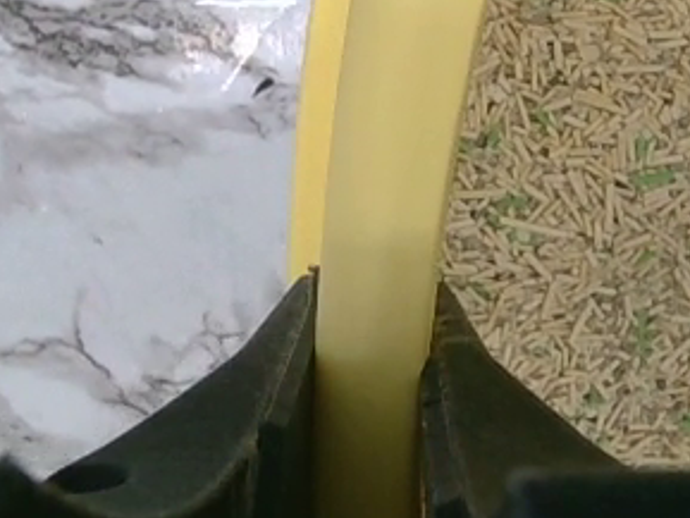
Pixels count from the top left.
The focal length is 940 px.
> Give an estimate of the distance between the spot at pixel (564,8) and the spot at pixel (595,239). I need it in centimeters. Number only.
5.6
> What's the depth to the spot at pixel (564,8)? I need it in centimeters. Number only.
20.3
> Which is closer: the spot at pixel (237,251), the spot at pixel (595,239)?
spot at pixel (595,239)
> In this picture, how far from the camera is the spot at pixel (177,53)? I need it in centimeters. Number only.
26.3
